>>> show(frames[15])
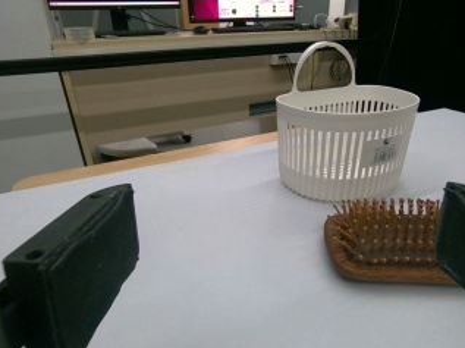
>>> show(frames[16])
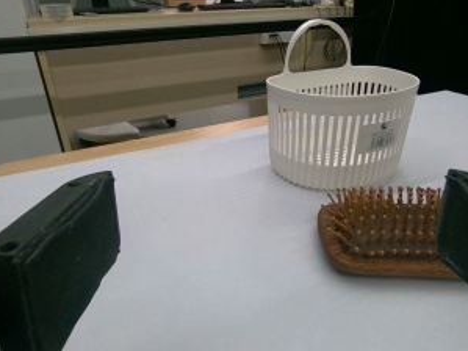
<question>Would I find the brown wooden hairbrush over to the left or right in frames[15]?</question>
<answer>Right</answer>
